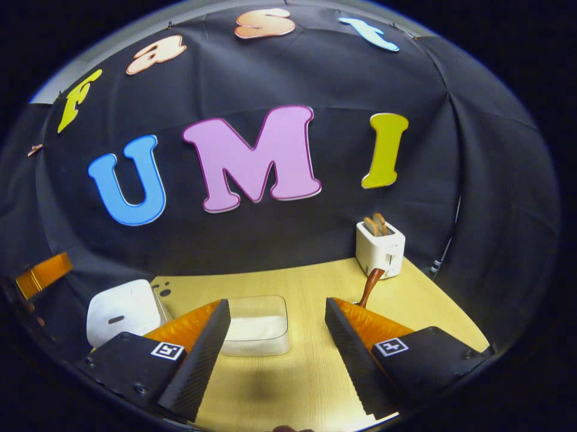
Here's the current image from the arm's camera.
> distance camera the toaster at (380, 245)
54.0 cm.
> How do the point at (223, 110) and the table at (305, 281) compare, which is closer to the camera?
The point at (223, 110).
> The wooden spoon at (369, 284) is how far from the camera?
36.7 cm.
